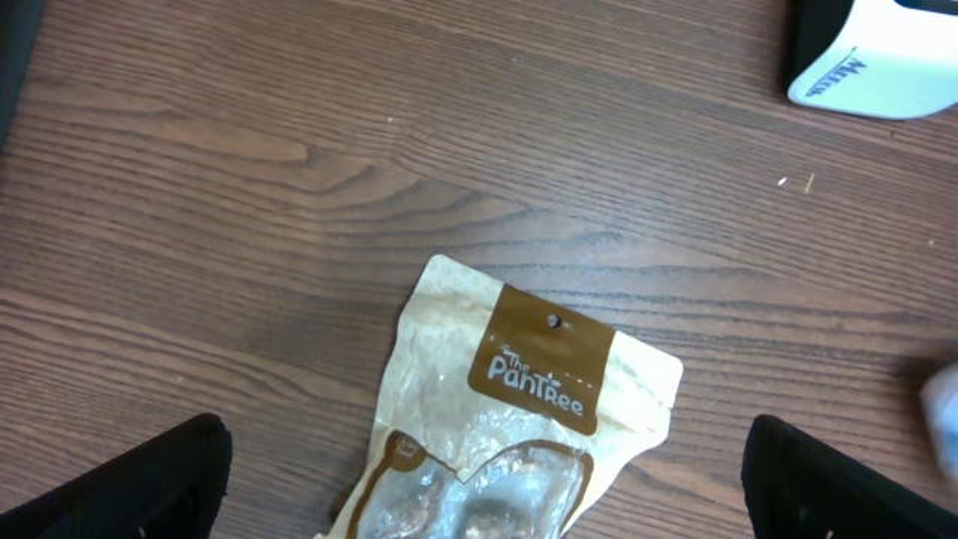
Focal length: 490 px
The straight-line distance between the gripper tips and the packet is 18.1 cm.
